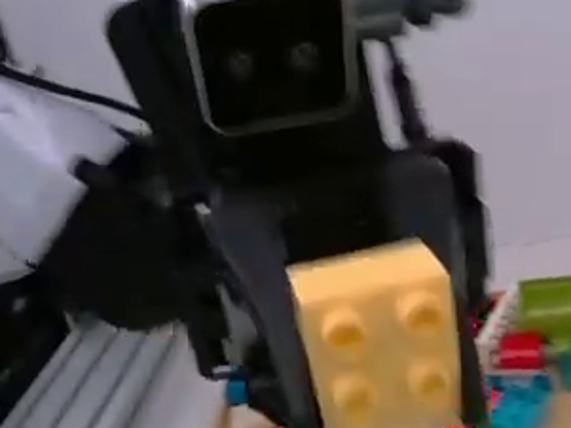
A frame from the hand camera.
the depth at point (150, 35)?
Point (150, 35) appears at a camera distance of 27.7 centimetres.
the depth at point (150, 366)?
Point (150, 366) appears at a camera distance of 76.5 centimetres.
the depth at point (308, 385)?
Point (308, 385) appears at a camera distance of 16.4 centimetres.
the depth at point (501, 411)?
Point (501, 411) appears at a camera distance of 54.4 centimetres.
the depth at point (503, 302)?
Point (503, 302) appears at a camera distance of 66.7 centimetres.
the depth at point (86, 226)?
Point (86, 226) appears at a camera distance of 30.3 centimetres.
